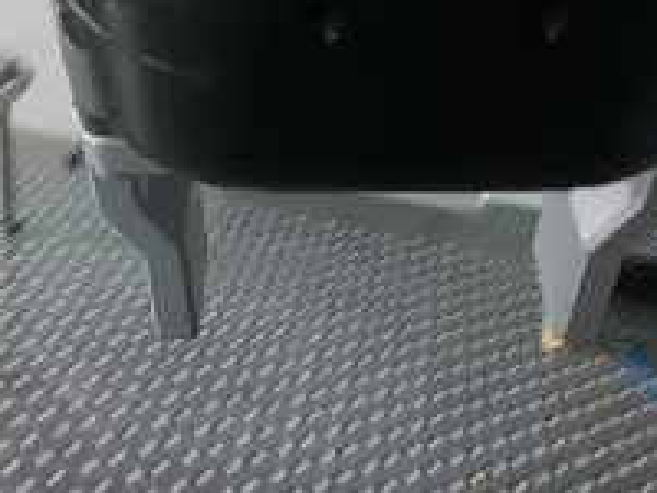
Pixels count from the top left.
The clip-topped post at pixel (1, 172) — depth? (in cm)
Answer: 59.6
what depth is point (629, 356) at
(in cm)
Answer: 46.2
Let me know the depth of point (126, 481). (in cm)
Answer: 42.5
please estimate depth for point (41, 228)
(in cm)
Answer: 61.9
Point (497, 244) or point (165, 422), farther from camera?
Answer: point (497, 244)
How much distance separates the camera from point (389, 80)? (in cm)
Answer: 8.7
